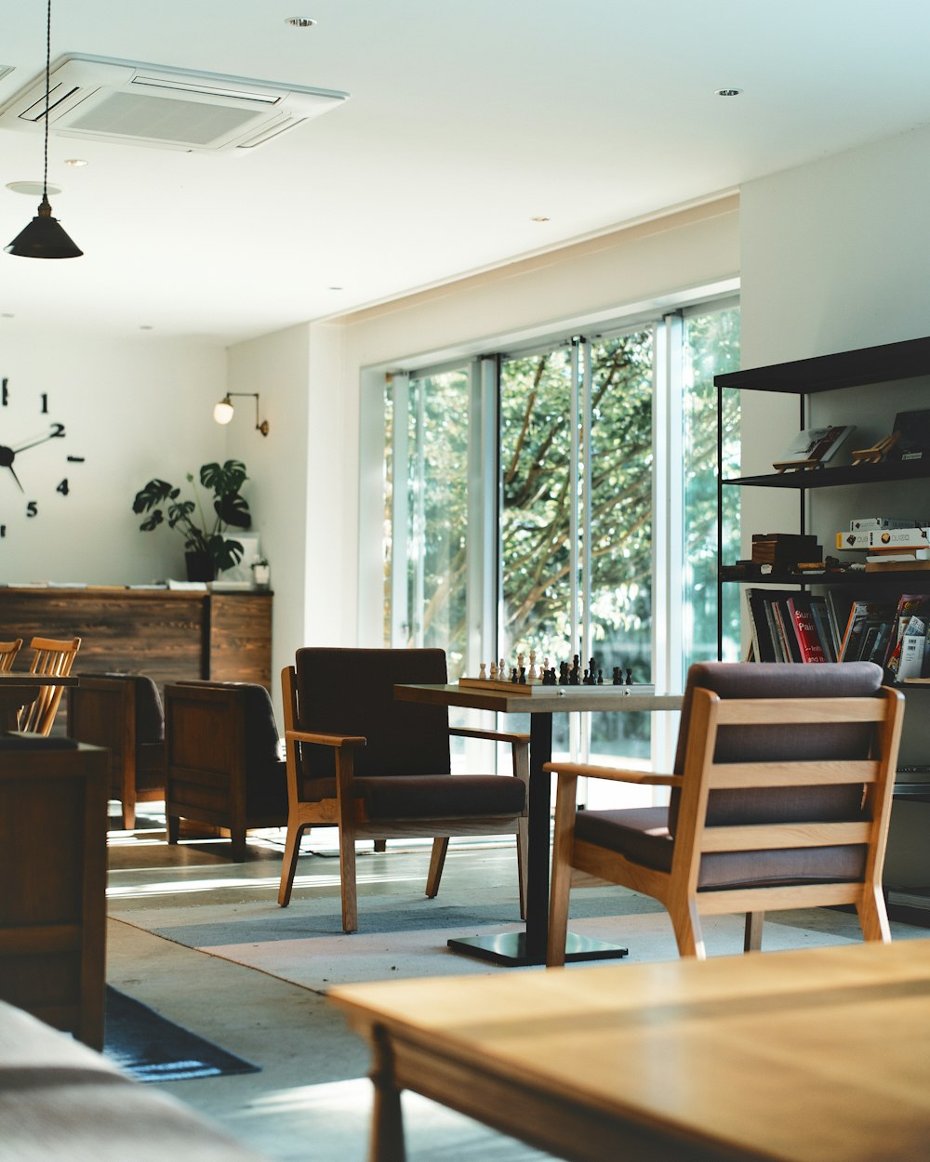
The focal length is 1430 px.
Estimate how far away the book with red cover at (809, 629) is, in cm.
541.0
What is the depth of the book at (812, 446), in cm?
559.4
